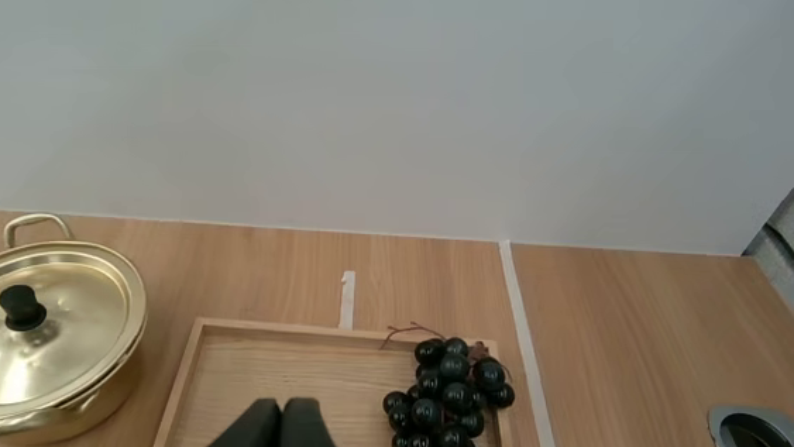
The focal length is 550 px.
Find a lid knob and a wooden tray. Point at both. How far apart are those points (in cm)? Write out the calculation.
Lid knob: pixel (24, 310), depth ≈ 39.0 cm
Wooden tray: pixel (237, 363), depth ≈ 46.5 cm
Difference in the image plane ≈ 14.7 cm
Depth difference = 46.5 − 39.0 = 7.5 cm
Distance = √(difference in the image plane² + depth difference²) = √(14.7² + 7.5²) = 16.5 cm
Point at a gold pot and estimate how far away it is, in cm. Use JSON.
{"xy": [14, 351], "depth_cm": 38.5}
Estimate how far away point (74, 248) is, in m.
0.462
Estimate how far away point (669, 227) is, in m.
0.567
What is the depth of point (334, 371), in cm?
46.2
